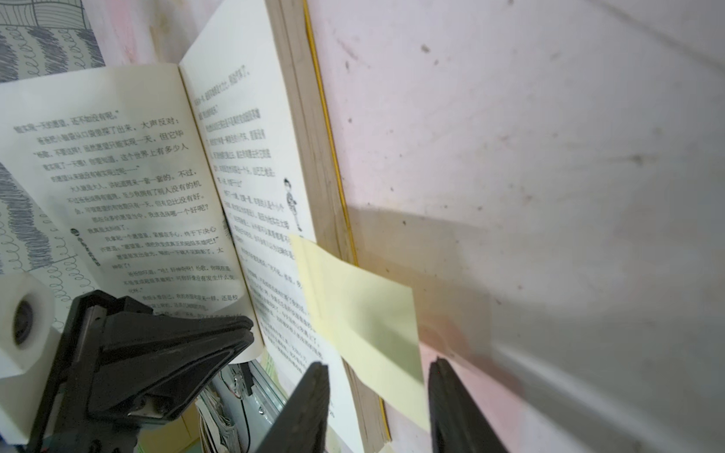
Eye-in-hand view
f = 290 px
Note to self: check how much farther the point at (x=67, y=250) is from the camera than the sticky note at (x=364, y=315). Answer in cm. by 45.6 cm
What margin of depth does the point at (x=178, y=296) have over the point at (x=498, y=241) in cm? I'd say 15.1 cm.
What is the depth value of the point at (x=207, y=374) in cm? 20.5 cm, roughly.
How distant is the sticky note at (x=364, y=315) from the point at (x=498, y=241) in cm? It comes to 5.4 cm.
